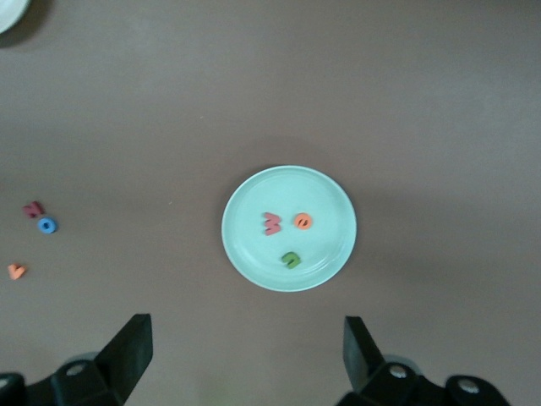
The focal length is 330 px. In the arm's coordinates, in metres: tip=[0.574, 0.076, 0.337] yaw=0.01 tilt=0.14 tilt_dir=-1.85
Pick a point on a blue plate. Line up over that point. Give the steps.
Blue plate: at (284, 192)
Spot straight below the gripper: (271, 188)
Gap right in the image ≈ 0.018 m
Gap up in the image ≈ -0.006 m
Image right, in the arm's axes = (cos(yaw), sin(yaw)) = (cos(0.01), sin(0.01)) = (1.000, 0.010)
Image up, in the arm's axes = (-sin(yaw), cos(yaw)) = (-0.010, 1.000)
Move = gap right × image right + gap up × image up = 0.018 × (1.000, 0.010) + (-0.006) × (-0.010, 1.000) = (0.018, -0.006) m
Goal = tip + move = (0.574, 0.076) + (0.018, -0.006) = (0.592, 0.070) m
Distance to move = √(0.018² + (-0.006)²) = 0.019 m
Already lined up (within 0.02 m)? 0.019 < 0.02, so yes
